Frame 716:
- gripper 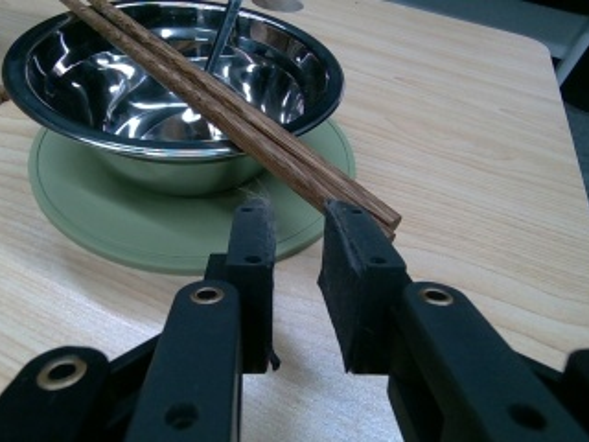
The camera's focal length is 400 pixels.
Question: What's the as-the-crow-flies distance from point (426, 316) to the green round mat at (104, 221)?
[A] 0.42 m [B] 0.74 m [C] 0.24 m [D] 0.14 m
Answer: [D]

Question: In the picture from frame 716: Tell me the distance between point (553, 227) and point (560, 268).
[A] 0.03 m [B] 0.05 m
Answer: [A]

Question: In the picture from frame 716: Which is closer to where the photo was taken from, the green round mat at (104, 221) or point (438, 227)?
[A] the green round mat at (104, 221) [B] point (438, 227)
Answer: [A]

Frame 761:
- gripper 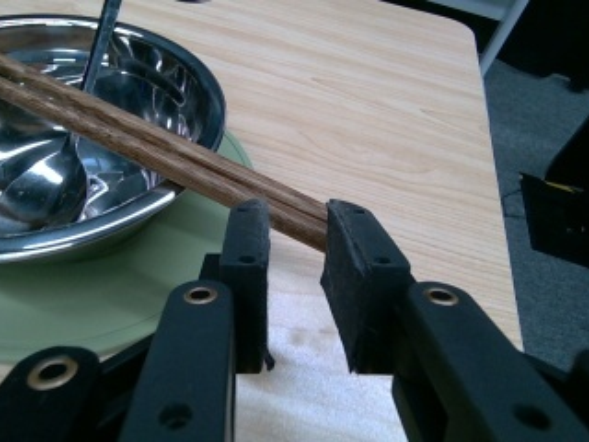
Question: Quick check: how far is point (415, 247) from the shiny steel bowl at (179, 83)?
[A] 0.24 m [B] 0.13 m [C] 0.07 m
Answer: [B]

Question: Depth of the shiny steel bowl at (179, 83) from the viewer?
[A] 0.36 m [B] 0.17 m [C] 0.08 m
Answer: [B]

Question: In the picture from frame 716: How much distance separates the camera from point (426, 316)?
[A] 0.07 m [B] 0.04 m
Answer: [A]

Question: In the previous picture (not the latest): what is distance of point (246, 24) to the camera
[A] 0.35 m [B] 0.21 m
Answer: [B]

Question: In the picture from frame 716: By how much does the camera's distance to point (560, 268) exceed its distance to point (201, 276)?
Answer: 0.04 m

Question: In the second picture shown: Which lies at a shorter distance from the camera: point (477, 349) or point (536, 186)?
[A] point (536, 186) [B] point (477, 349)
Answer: [B]

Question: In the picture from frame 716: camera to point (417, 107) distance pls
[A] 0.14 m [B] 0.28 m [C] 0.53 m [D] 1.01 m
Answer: [B]

